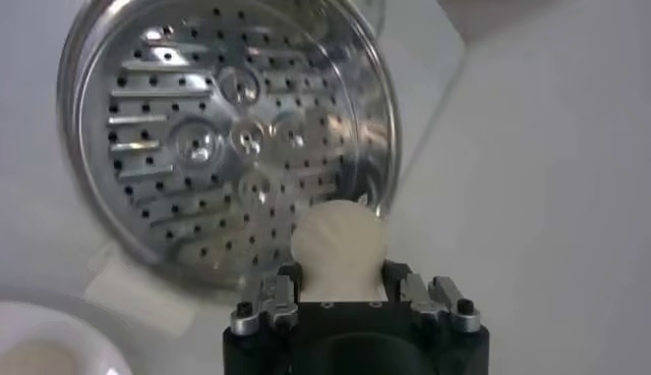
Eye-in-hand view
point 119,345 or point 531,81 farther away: Point 531,81
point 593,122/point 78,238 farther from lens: Point 593,122
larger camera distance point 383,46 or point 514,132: Point 383,46
